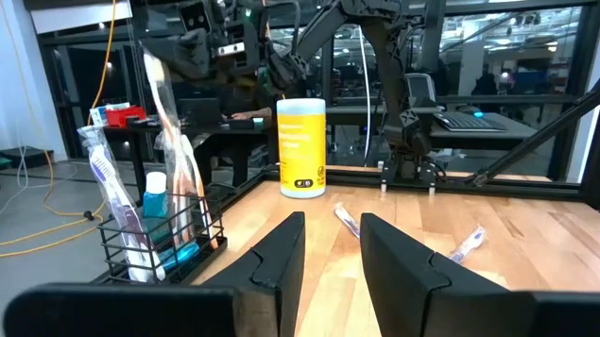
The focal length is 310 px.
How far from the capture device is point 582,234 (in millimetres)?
497

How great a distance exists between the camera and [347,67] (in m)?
3.515

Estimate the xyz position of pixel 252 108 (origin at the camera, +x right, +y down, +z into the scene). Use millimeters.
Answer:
(-419, -535, 2724)

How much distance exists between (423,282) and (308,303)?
333 mm

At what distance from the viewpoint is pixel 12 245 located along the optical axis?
7.266ft

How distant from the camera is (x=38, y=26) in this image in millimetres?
4039

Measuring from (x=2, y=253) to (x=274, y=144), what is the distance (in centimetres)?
203.1

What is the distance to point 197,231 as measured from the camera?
17.93 inches

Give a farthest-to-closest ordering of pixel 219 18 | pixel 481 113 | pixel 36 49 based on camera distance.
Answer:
pixel 36 49 > pixel 481 113 > pixel 219 18

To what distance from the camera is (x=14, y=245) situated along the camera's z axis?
7.263ft

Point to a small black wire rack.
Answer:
[160, 239]

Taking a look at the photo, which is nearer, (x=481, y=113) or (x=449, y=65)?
(x=481, y=113)

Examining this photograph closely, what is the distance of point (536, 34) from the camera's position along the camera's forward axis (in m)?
3.085

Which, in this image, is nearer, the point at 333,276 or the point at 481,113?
the point at 333,276

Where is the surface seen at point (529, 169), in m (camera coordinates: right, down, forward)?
(2.414, 0.010, 3.159)

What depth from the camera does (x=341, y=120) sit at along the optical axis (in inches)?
45.92

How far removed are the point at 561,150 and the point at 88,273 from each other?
4.095m

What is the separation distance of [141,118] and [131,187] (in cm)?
119.1
